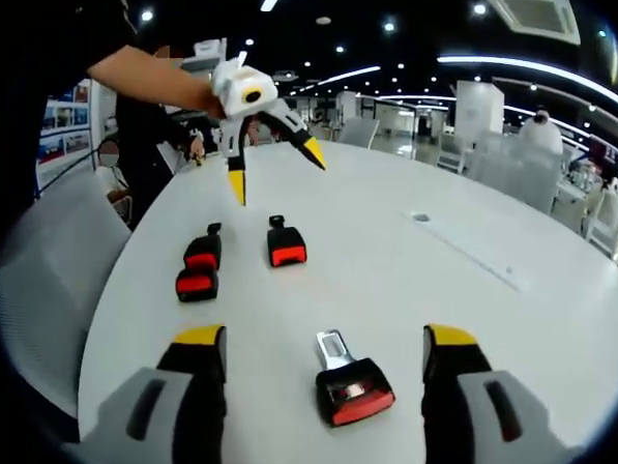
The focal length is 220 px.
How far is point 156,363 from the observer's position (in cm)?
14.5

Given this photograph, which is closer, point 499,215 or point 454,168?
point 499,215

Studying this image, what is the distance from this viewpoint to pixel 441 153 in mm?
2591

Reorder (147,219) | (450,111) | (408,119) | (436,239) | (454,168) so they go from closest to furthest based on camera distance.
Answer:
(436,239)
(147,219)
(454,168)
(450,111)
(408,119)

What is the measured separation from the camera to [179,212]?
1.539ft

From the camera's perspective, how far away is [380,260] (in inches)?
11.41

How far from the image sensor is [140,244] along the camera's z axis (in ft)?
1.119

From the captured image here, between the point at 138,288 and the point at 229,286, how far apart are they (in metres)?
0.150

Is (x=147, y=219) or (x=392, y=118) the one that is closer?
(x=147, y=219)

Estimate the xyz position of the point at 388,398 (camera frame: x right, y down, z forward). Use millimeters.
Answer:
(54, 116, 111)

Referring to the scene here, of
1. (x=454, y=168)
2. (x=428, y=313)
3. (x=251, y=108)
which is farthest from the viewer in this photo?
(x=454, y=168)

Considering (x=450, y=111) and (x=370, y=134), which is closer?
(x=370, y=134)

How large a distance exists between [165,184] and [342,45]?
4.626 metres

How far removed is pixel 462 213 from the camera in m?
0.426

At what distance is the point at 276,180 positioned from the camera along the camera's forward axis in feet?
2.161

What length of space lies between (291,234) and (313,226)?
88 millimetres

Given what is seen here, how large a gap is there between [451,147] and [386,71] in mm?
3652

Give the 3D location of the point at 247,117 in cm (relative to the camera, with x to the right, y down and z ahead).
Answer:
(-9.1, -16.7, 27.9)

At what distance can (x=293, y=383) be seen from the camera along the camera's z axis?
0.479 ft

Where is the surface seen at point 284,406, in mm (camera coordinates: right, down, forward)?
(-20, 134, 127)

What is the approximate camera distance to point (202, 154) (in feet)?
3.375

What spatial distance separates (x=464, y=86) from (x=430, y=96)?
1.398 m

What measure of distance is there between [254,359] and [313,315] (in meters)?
0.076
